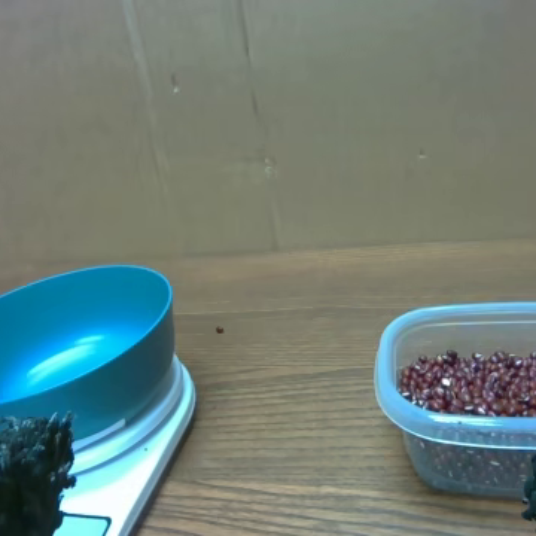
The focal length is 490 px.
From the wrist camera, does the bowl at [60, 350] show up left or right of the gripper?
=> Left, that's it.
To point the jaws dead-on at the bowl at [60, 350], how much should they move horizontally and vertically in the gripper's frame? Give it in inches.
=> The in-plane displacement from the gripper axis to the bowl at [60, 350] amounts to 8.1 in to the left and 6.2 in down.
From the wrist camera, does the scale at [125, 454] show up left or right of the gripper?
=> Left, that's it.
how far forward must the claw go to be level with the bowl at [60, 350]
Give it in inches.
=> Roughly 10.2 in.
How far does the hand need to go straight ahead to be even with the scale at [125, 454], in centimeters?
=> Approx. 16.1 cm.
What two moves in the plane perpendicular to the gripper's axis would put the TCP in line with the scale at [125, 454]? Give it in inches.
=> The gripper should go 4.7 in to the left and 6.7 in down.
